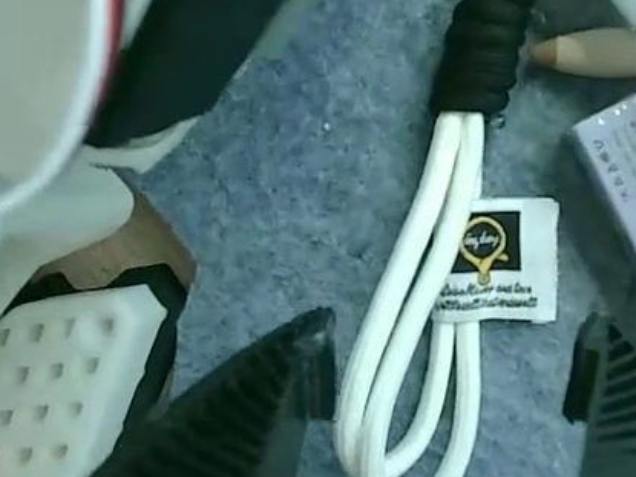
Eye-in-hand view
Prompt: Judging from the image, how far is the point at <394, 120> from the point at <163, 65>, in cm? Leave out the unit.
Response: 8.8

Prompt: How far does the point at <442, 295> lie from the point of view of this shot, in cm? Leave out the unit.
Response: 15.5

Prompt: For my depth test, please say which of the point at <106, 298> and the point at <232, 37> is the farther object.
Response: point at <106, 298>

